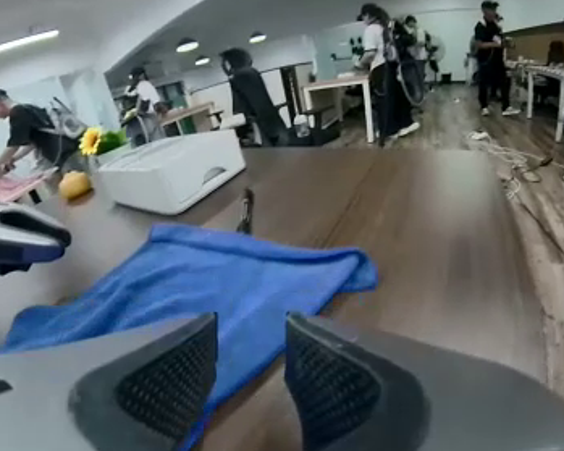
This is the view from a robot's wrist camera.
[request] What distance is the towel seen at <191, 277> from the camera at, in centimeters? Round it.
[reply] 24 cm
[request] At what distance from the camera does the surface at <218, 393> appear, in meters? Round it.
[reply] 0.13 m
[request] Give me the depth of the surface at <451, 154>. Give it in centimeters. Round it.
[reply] 36 cm
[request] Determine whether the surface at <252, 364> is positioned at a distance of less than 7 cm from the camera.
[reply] Nope
